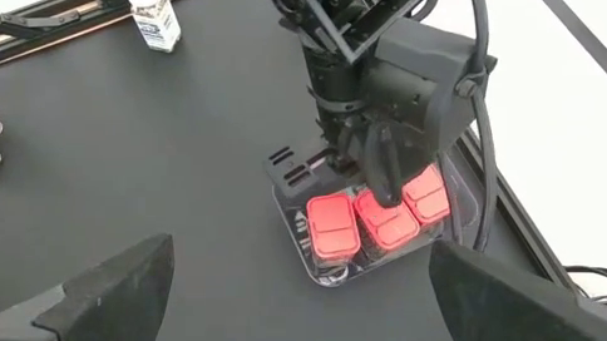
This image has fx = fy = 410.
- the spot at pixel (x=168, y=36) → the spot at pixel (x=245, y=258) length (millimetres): 343
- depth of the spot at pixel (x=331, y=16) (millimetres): 263
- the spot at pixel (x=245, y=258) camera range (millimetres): 501
